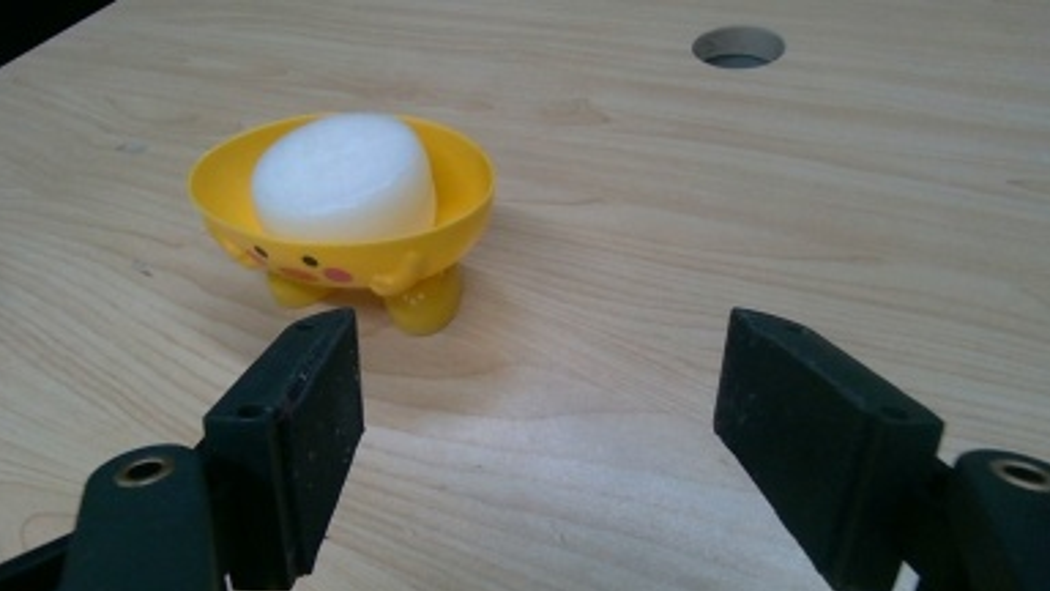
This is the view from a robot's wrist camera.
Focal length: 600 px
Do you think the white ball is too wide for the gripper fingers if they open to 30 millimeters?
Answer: yes
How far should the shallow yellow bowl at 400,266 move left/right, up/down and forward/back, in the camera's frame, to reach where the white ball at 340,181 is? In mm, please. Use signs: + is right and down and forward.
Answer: [-21, -29, 2]
